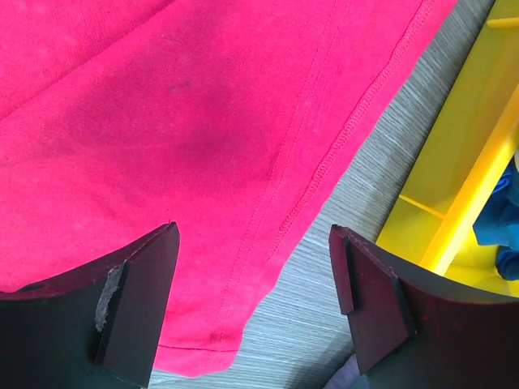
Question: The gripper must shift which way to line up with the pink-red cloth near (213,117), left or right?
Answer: left

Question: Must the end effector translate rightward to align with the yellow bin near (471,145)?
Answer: yes

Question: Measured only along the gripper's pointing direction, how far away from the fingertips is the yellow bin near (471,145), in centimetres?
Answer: 6.9 cm

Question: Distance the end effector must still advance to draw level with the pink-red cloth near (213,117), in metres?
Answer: 0.056 m

